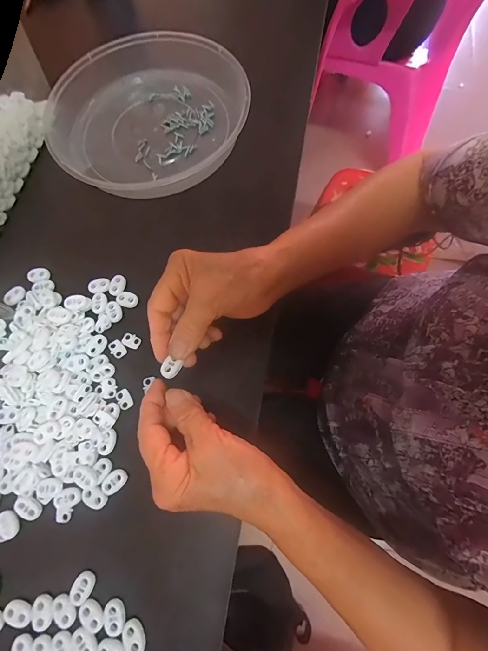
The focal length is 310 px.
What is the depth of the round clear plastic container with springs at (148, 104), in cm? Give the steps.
Endpoints: (47, 114), (248, 114)
Real size ≈ 24.6 cm
Apparent size = 248 - 47 = 201 px
Distance = focal length * real size / apparent size = 310 * 24.6 / 201 = 37.9 cm
